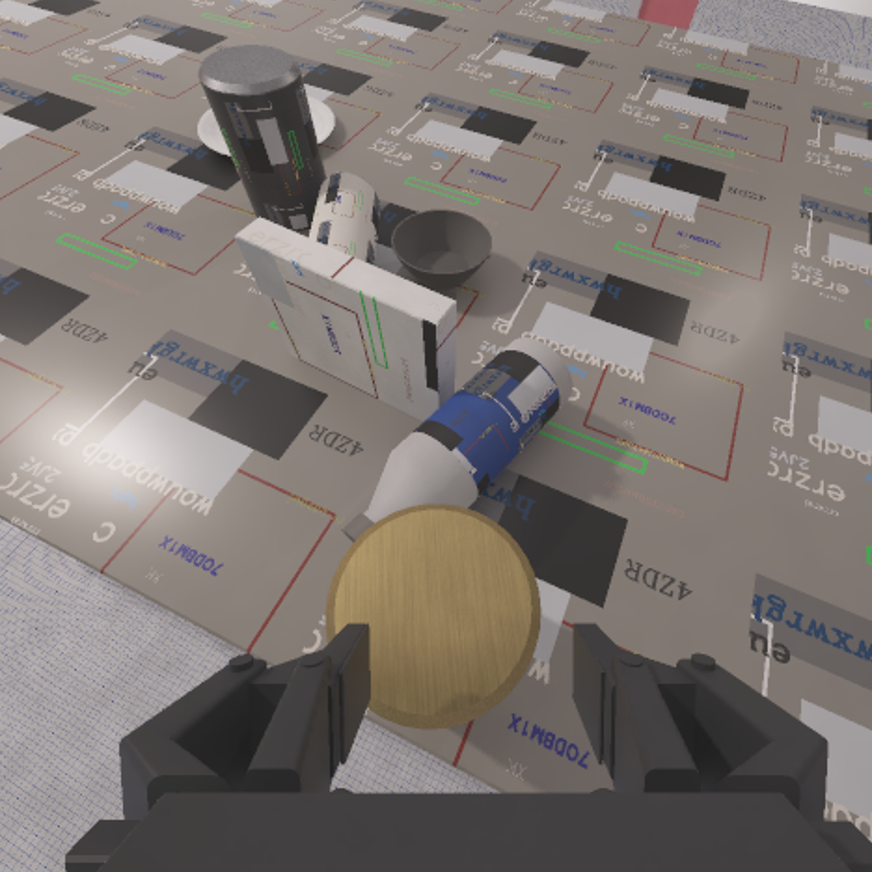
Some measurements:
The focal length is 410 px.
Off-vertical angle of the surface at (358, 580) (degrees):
90
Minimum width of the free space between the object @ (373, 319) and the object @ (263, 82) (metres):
0.135
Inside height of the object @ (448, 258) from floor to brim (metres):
0.027
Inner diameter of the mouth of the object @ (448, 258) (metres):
0.081
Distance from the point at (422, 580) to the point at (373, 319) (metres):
0.156
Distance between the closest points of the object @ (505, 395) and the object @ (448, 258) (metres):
0.087
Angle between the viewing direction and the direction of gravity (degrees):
31
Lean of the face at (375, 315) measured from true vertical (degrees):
0
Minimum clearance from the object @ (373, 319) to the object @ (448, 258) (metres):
0.083
